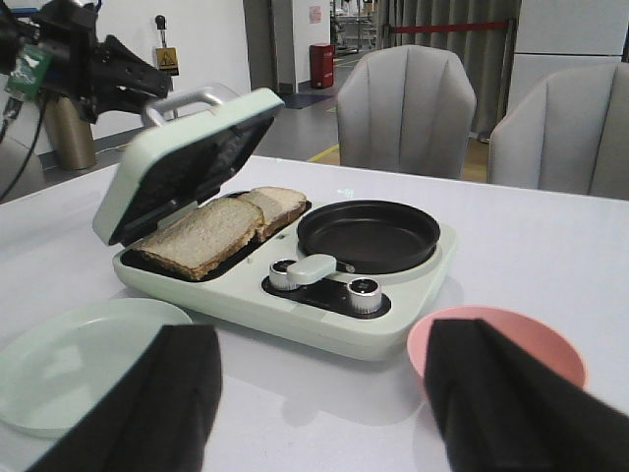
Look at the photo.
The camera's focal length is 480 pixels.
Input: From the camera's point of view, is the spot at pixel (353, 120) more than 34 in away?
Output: yep
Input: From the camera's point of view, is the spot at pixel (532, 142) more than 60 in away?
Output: nope
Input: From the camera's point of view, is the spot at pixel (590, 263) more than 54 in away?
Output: nope
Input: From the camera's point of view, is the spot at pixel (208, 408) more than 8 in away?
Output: nope
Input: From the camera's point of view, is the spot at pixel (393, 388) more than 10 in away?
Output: yep
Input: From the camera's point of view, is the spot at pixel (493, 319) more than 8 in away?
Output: yep
